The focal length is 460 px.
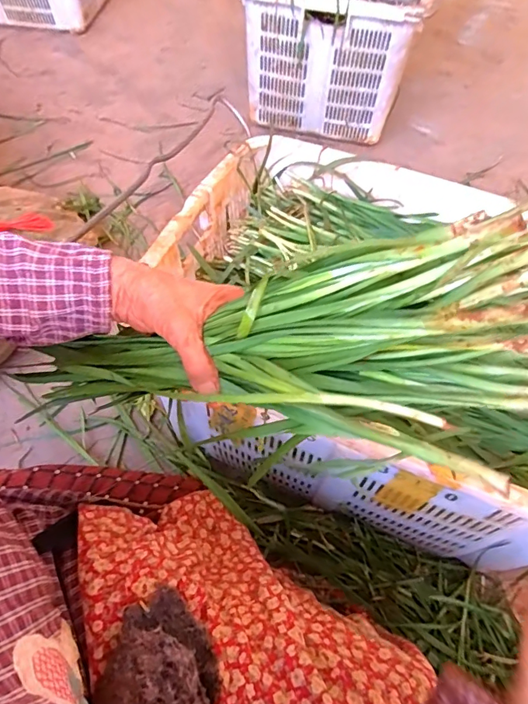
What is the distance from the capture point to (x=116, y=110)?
5.237 ft

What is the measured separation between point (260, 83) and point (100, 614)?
142.6 centimetres

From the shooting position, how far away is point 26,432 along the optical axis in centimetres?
86.9

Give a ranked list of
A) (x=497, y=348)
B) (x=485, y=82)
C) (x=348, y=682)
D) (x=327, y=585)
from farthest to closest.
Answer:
(x=485, y=82) → (x=327, y=585) → (x=348, y=682) → (x=497, y=348)

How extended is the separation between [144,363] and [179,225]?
1.176 ft

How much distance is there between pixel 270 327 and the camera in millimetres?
286

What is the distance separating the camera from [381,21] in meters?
1.193

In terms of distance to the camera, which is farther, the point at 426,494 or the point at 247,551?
the point at 426,494

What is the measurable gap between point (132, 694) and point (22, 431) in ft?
2.304

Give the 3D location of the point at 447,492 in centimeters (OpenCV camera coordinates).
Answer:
(21.1, 16.4, 52.1)

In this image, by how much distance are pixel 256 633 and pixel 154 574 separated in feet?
0.319

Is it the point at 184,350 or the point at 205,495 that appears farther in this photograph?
the point at 205,495

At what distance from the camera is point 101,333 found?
0.393 m

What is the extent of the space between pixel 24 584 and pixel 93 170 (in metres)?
1.352

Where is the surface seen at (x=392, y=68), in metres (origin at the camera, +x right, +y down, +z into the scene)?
(0.333, -0.730, 1.273)

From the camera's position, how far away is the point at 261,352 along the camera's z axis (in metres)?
0.303

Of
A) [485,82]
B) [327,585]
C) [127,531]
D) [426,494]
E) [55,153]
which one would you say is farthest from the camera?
[485,82]

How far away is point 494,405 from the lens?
0.257 m

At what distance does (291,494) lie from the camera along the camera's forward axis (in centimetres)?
78.6

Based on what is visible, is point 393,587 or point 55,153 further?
point 55,153

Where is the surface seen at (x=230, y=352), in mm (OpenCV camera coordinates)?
(-23, 1, 319)

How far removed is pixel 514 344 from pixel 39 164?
1.516m

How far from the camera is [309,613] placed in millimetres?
403
